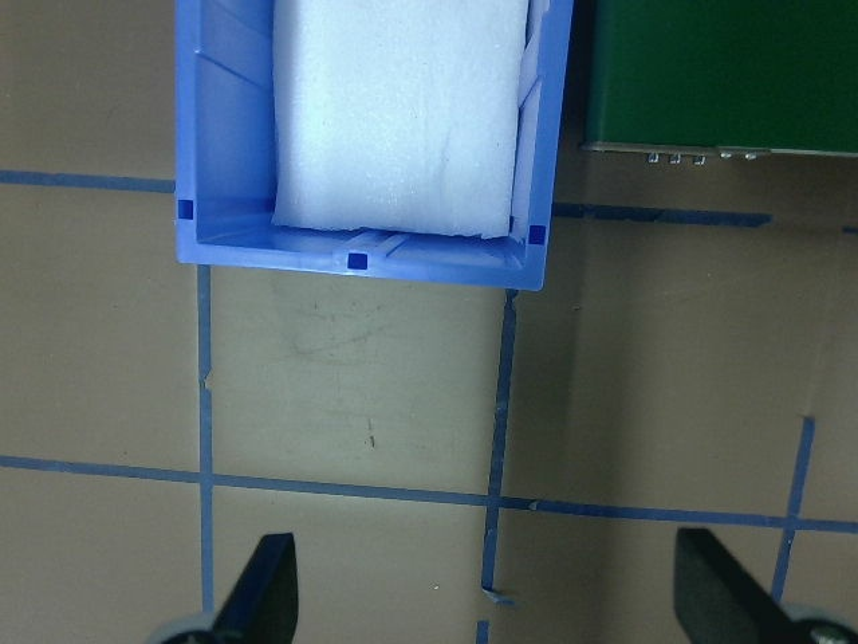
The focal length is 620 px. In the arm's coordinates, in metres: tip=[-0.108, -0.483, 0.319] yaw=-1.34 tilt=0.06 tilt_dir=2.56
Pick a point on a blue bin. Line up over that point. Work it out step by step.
Blue bin: at (224, 93)
Where the gripper would land: (470, 332)
Error right in the image ≈ -0.139 m
Error up in the image ≈ 0.160 m
Image right, in the arm's axes = (cos(yaw), sin(yaw)) = (cos(-1.34), sin(-1.34)) = (0.229, -0.973)
Image up, in the arm's axes = (-sin(yaw), cos(yaw)) = (0.973, 0.229)
Move = error right · image right + error up · image up = -0.139 · (0.229, -0.973) + 0.160 · (0.973, 0.229) = (0.124, 0.172) m
New position = tip + move = (-0.108, -0.483) + (0.124, 0.172) = (0.016, -0.311) m
Distance to move = √(0.124² + 0.172²) = 0.212 m
Lined up to begin with (within 0.02 m)? 0.212 ≥ 0.02, so no
